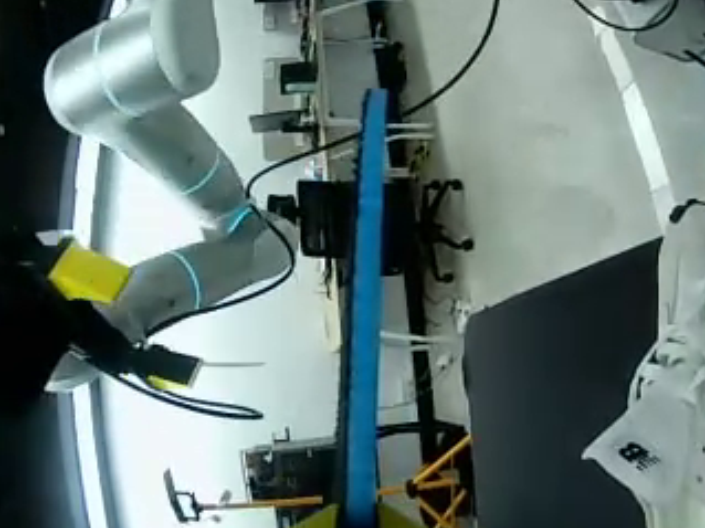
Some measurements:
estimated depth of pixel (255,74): 3.73 m.
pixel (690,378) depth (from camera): 0.22 m.
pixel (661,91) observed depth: 1.08 m.
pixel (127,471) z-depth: 2.82 m.
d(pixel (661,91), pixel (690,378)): 1.25 m.
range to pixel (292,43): 3.85 m.
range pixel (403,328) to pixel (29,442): 2.97 m.
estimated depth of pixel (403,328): 3.53 m.
